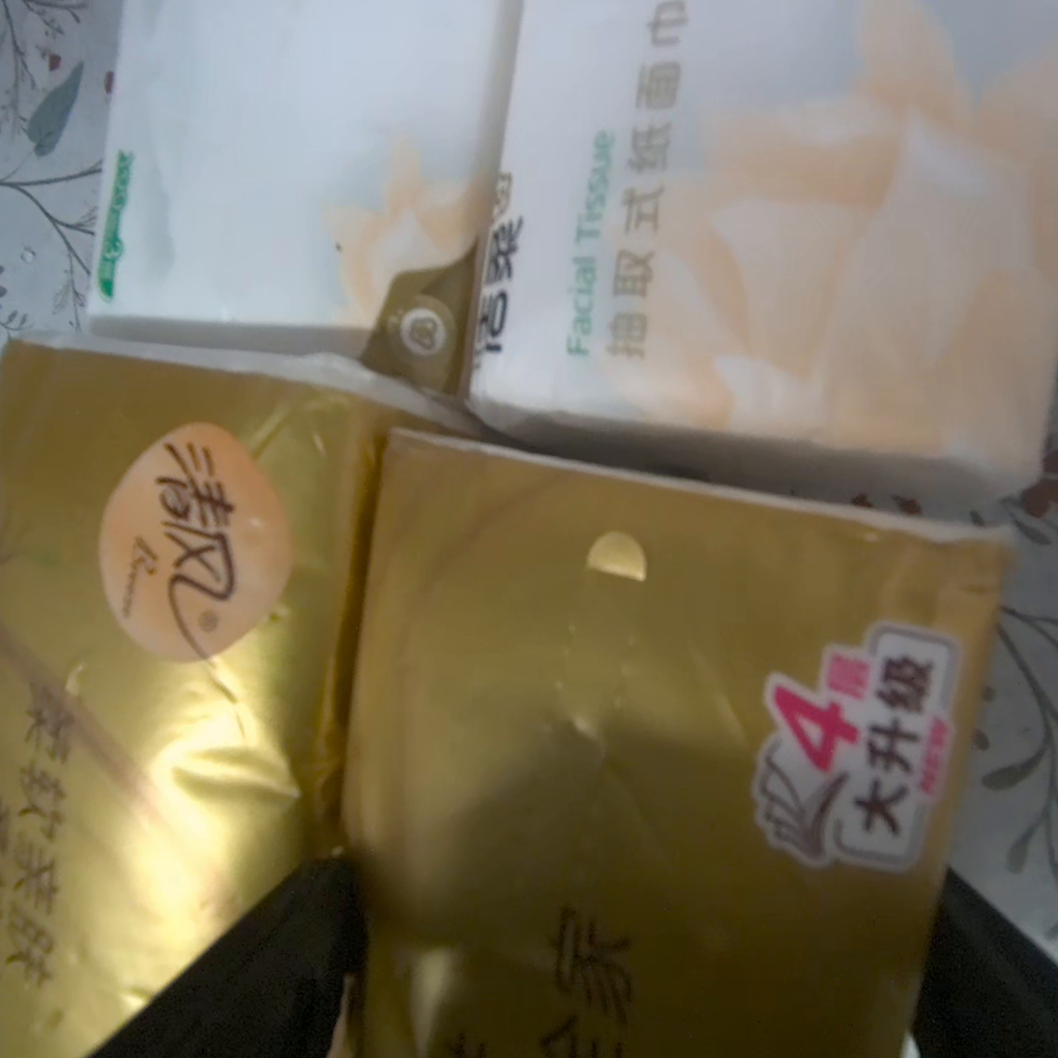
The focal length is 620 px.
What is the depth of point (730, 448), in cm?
9.4
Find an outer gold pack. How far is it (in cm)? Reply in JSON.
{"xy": [661, 720], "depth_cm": 7.2}
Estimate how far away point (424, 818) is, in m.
0.08
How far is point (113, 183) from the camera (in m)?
0.12
